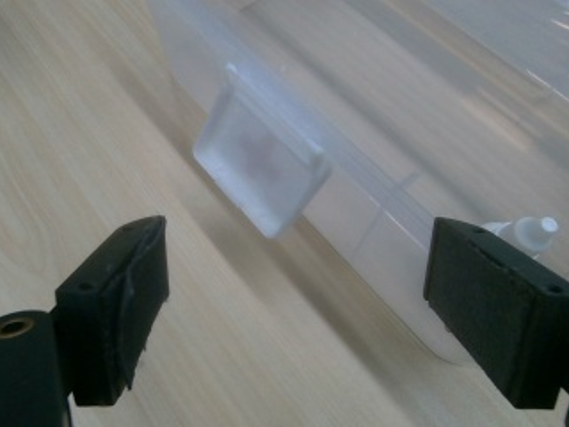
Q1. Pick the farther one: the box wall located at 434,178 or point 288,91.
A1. The box wall located at 434,178.

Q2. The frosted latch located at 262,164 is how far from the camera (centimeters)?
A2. 19.0 cm.

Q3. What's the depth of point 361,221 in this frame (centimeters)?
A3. 18.4 cm.

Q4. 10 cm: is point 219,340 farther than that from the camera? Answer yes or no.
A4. Yes.

